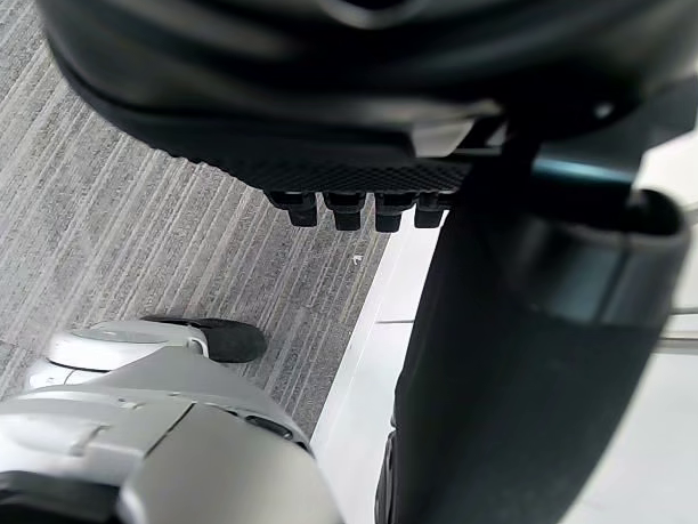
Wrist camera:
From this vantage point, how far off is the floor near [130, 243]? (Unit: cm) 54.9 cm.
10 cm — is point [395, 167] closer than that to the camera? Yes.
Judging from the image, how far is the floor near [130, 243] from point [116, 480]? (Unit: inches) 21.9 in.
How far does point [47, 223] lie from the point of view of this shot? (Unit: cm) 52.1 cm.
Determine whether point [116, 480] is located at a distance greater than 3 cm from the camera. Yes.
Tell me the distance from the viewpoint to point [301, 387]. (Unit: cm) 59.4 cm.
